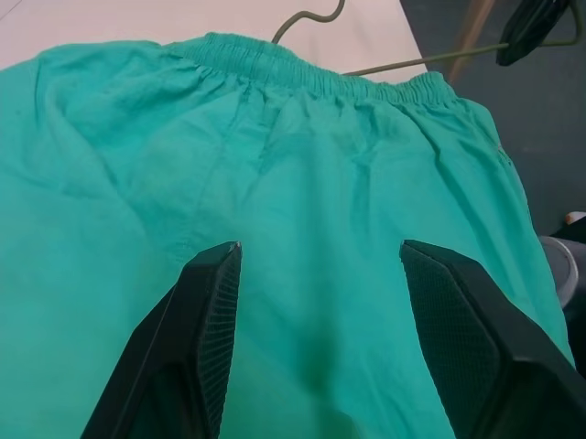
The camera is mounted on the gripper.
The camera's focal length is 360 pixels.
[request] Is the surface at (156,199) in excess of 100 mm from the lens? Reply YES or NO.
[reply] YES
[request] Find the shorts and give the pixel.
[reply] (302,183)
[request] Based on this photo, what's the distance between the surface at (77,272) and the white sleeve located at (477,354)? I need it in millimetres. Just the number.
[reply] Can't see any white sleeve
